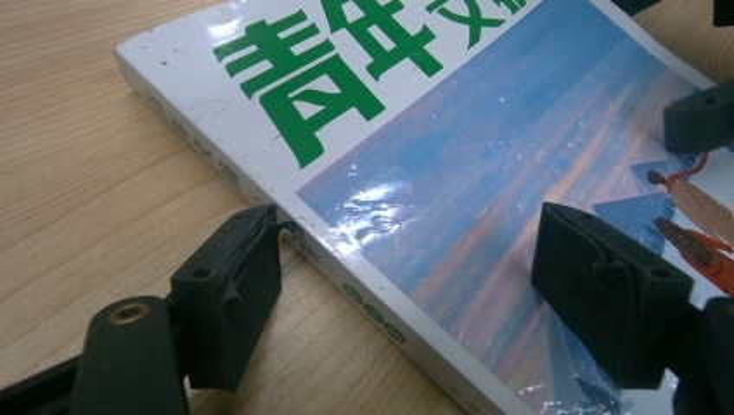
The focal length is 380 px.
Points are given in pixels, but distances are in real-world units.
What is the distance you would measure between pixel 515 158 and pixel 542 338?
0.191 feet

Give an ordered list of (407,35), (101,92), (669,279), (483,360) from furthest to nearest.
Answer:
1. (407,35)
2. (101,92)
3. (483,360)
4. (669,279)

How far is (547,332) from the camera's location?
0.096m

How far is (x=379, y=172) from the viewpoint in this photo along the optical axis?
0.362 ft

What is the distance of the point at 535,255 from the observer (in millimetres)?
101

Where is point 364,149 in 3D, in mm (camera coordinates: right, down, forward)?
(-1, -17, 113)

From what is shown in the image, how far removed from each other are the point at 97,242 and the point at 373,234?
73 mm

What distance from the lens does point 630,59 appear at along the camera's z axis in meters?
0.169

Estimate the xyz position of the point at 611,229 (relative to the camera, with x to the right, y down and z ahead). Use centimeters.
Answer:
(5.0, 0.4, 7.7)

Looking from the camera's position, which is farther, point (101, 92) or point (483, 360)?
point (101, 92)

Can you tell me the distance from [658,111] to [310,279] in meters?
0.157

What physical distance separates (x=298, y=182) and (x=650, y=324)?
3.23 inches

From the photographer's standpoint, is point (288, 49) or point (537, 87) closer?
point (288, 49)

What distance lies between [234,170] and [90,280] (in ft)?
0.147

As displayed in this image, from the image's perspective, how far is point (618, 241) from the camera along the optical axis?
0.237 ft

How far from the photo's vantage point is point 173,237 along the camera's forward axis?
104 mm

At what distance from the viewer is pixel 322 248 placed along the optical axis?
0.317 ft

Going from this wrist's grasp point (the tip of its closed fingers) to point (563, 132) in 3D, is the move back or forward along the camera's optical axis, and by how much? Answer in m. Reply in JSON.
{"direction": "forward", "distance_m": 0.024}

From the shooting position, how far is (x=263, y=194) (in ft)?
0.334

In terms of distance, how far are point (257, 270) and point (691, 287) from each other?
0.076 m

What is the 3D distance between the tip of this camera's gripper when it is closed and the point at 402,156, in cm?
2.3

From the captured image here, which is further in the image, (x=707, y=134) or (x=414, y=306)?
(x=707, y=134)

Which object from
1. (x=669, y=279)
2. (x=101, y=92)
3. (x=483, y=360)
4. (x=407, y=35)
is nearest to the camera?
(x=669, y=279)

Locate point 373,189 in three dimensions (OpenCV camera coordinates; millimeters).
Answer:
(1, -5, 107)

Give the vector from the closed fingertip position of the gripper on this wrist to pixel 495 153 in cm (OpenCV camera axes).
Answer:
(3.3, -2.6, 1.1)

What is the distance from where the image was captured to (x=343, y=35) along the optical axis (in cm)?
13.6

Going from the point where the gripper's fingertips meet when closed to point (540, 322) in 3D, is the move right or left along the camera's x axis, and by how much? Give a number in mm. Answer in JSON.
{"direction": "right", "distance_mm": 36}
